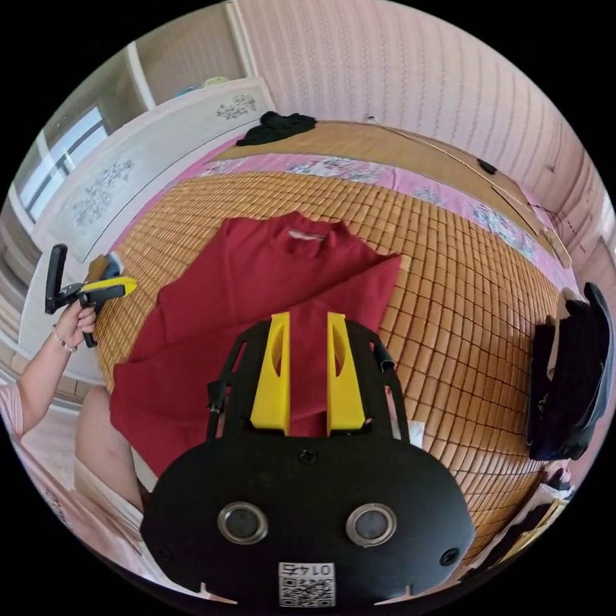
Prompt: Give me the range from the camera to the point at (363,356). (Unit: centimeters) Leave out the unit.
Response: 8.4

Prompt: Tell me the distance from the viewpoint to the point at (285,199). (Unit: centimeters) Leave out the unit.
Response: 41.0

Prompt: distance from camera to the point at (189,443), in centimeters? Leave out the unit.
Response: 20.5

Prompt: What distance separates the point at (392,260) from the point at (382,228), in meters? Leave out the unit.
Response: 0.096

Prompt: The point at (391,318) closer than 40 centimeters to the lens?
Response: yes

